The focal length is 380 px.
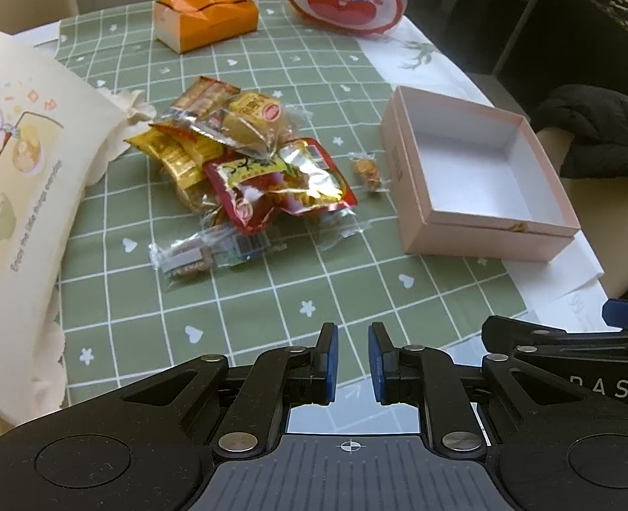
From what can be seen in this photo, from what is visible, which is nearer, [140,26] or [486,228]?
[486,228]

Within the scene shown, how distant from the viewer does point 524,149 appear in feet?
1.499

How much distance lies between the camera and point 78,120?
1.085 ft

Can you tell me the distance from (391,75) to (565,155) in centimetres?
45.8

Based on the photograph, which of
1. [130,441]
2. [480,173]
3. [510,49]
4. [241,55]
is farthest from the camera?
[510,49]

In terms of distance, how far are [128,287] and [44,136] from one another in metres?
0.172

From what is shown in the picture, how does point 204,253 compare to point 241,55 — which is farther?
point 241,55

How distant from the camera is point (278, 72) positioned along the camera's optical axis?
0.513m

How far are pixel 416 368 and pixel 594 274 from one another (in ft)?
1.463

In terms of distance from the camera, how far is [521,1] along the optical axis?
1728 mm

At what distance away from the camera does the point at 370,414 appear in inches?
11.56

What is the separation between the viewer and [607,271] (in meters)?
0.621

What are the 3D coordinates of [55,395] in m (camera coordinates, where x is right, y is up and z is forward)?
(-0.217, -0.117, 0.245)

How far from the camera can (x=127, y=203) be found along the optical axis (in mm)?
359

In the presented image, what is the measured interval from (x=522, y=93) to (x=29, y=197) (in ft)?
8.613

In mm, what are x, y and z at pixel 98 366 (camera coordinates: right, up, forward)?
(-184, -94, 276)

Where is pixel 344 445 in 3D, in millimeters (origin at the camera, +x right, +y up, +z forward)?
(5, -34, 62)

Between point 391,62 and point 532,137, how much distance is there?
0.277m

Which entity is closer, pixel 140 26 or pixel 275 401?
pixel 275 401

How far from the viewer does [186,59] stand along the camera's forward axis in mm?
503

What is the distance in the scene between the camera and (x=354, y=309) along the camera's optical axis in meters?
0.341

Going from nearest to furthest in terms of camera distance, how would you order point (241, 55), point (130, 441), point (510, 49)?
point (130, 441) → point (241, 55) → point (510, 49)

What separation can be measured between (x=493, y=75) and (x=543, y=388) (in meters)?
2.783
